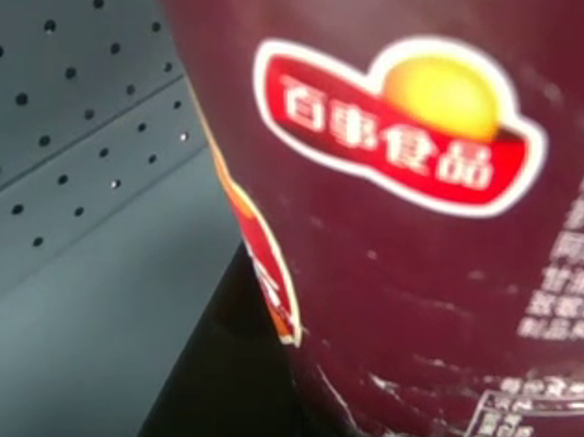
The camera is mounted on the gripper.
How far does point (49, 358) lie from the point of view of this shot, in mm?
Point (49, 358) sits about 304 millimetres away.
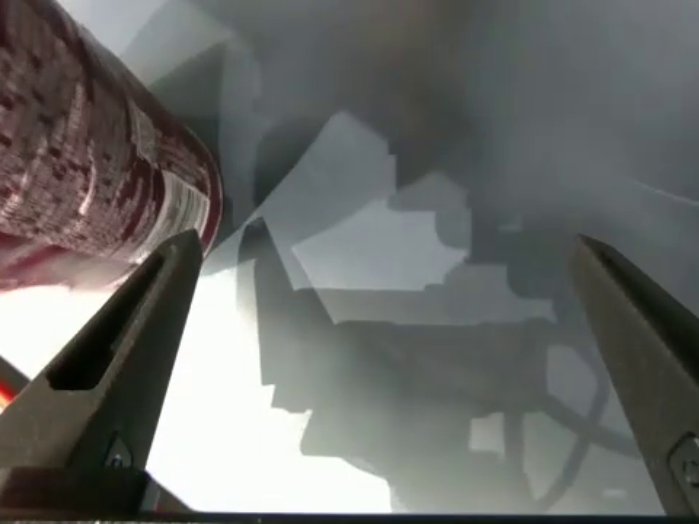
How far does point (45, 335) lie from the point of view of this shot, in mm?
Point (45, 335) sits about 178 millimetres away.
